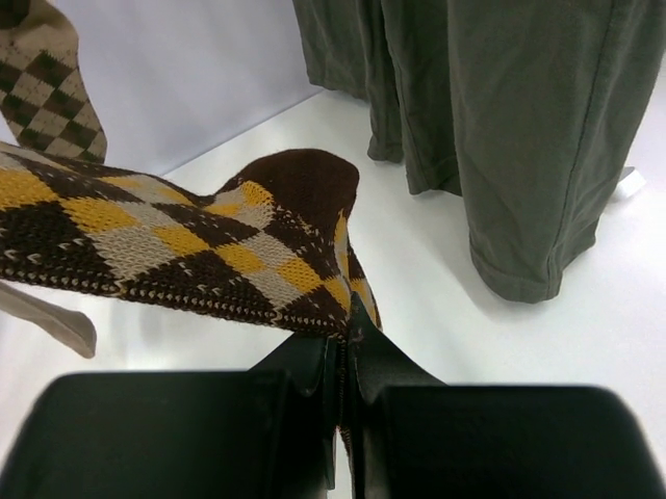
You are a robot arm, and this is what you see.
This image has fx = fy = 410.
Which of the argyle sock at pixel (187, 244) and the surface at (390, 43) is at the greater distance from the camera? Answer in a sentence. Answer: Seen from the camera, of the argyle sock at pixel (187, 244) and the surface at (390, 43) the further one is the surface at (390, 43).
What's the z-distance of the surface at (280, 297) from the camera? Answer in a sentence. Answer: In this image, the depth of the surface at (280, 297) is roughly 9.8 centimetres.
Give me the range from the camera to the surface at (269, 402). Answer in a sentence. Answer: The surface at (269, 402) has a depth from the camera of 3.4 centimetres.
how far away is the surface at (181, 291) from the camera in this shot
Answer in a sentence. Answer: The surface at (181, 291) has a depth from the camera of 8.4 centimetres.
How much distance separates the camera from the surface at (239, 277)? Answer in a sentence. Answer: Seen from the camera, the surface at (239, 277) lies at a depth of 9.6 centimetres.
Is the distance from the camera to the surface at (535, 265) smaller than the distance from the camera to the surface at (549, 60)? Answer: No
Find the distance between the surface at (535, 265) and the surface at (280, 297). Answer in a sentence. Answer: Between the surface at (535, 265) and the surface at (280, 297), the distance is 20.7 centimetres.
